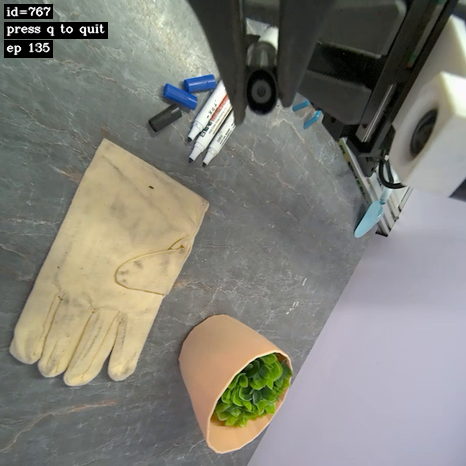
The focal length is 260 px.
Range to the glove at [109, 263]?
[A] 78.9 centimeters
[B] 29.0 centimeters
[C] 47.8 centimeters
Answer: [B] 29.0 centimeters
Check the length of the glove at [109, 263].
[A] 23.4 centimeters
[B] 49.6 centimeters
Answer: [A] 23.4 centimeters
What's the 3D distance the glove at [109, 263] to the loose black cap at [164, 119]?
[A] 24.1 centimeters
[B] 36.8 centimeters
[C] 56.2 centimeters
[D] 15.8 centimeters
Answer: [D] 15.8 centimeters
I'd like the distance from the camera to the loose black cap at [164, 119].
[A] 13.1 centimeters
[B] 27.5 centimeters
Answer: [B] 27.5 centimeters
